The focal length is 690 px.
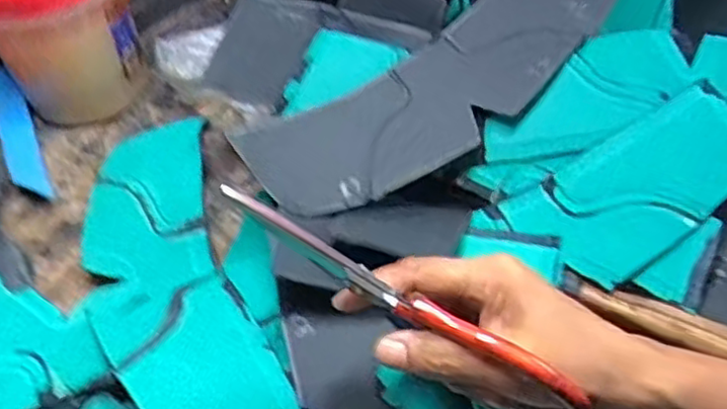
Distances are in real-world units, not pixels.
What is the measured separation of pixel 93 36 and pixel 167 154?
0.12 metres

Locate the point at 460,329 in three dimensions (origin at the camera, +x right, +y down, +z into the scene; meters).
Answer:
(0.042, 0.055, 0.302)

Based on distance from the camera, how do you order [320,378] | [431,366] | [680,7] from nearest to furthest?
[431,366] → [320,378] → [680,7]

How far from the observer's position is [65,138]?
59.8 centimetres

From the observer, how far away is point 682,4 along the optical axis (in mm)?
651

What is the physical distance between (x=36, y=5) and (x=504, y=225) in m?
0.37

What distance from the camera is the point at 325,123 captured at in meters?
0.48

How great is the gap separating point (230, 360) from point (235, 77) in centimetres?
21.8

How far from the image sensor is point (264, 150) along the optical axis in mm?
455

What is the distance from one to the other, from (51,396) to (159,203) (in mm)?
157

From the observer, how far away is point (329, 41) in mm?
509

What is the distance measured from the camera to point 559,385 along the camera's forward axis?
29.1 cm

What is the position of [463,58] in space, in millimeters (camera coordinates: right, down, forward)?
(72, -107, 511)

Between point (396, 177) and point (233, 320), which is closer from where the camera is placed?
point (233, 320)

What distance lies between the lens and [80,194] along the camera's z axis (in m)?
0.56

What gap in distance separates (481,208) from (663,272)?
0.12 meters

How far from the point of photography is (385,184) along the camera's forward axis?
468 millimetres

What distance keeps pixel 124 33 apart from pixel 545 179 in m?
0.37

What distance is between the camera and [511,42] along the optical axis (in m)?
0.51

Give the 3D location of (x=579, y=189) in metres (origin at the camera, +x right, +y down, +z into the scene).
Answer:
(0.147, -0.009, 0.474)

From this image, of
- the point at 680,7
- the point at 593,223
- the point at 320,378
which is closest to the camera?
the point at 320,378

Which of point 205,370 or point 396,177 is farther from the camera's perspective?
point 396,177

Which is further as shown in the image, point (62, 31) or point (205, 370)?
point (62, 31)
